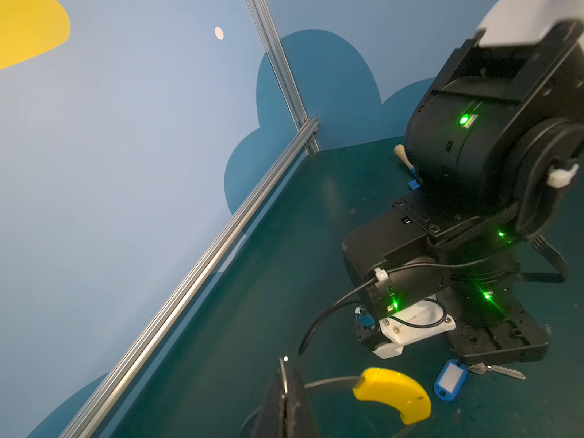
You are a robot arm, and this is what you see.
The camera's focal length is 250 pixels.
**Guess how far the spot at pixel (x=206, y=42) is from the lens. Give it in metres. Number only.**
0.592

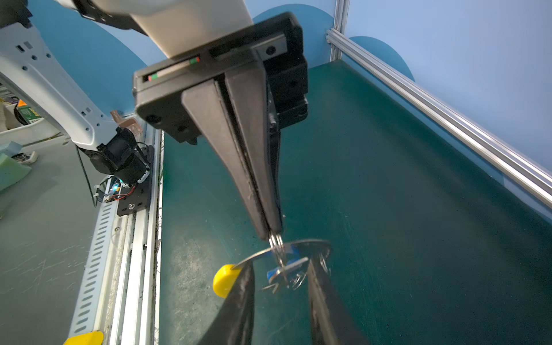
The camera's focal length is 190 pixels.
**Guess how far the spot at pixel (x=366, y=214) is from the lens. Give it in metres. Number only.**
0.399

